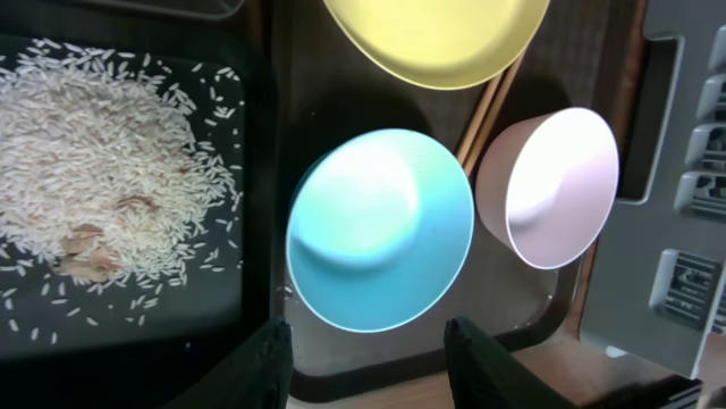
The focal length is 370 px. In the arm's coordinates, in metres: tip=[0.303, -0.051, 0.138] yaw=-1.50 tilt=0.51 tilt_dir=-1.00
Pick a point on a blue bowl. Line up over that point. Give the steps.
Blue bowl: pixel (381, 222)
Where the gripper would land: (268, 225)
Error right in the picture: about 0.082 m
Error up in the picture: about -0.013 m
Picture right, in the arm's axes = (cos(yaw), sin(yaw)) = (cos(-1.50), sin(-1.50)) = (0.071, -0.997)
Picture up, in the arm's axes = (-sin(yaw), cos(yaw)) = (0.997, 0.071)
Move = error right * picture right + error up * picture up = 0.082 * (0.071, -0.997) + (-0.013) * (0.997, 0.071) = (-0.007, -0.083) m
Goal = tip + move = (0.303, -0.051) + (-0.007, -0.083) = (0.296, -0.134) m
Length of the move = sqrt((-0.007)^2 + (-0.083)^2) = 0.083 m
Lined up before the move (within 0.02 m)? 0.083 >= 0.02, so no
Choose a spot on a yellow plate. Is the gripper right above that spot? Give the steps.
Yellow plate: pixel (445, 43)
Where the gripper would land: (268, 225)
Error right in the picture: about 0.127 m
Error up in the picture: about 0.107 m
Picture right, in the arm's axes = (cos(yaw), sin(yaw)) = (cos(-1.50), sin(-1.50)) = (0.071, -0.997)
Picture up, in the arm's axes = (-sin(yaw), cos(yaw)) = (0.997, 0.071)
Move = error right * picture right + error up * picture up = 0.127 * (0.071, -0.997) + 0.107 * (0.997, 0.071) = (0.116, -0.119) m
Goal = tip + move = (0.303, -0.051) + (0.116, -0.119) = (0.419, -0.170) m
Length of the move = sqrt(0.116^2 + (-0.119)^2) = 0.166 m
Lined up (within 0.02 m)? 0.166 >= 0.02, so no
